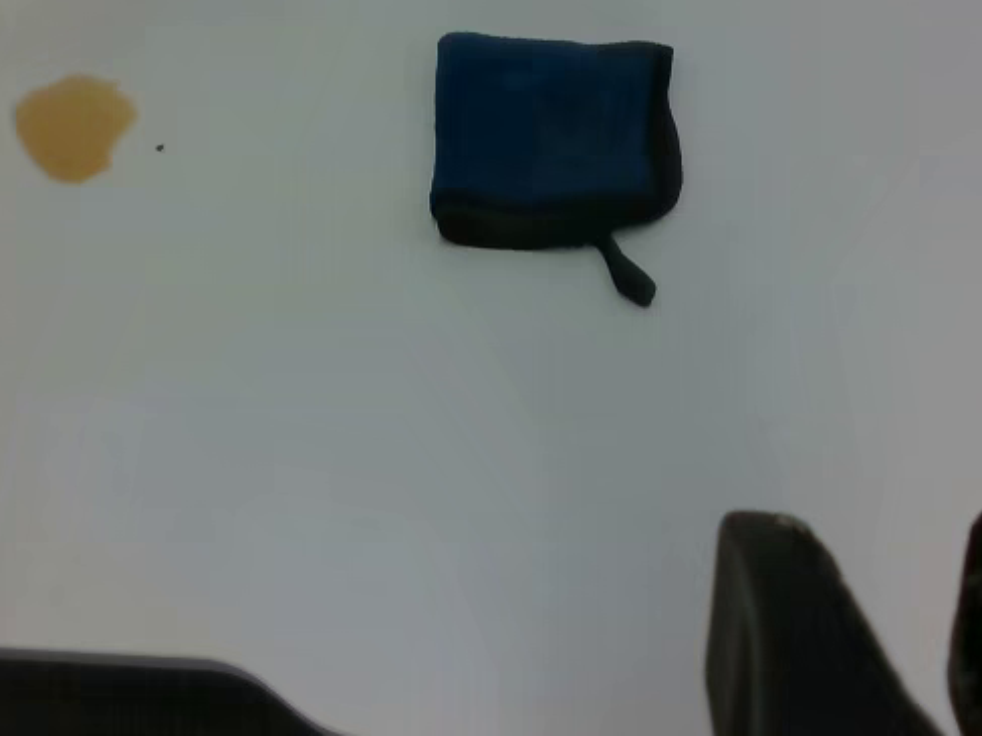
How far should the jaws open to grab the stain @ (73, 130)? 5.6 centimetres.
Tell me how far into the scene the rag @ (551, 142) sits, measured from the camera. 56.8 centimetres.
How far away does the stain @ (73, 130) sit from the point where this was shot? 61.3 centimetres.
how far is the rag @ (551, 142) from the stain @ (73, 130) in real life 23.7 centimetres.
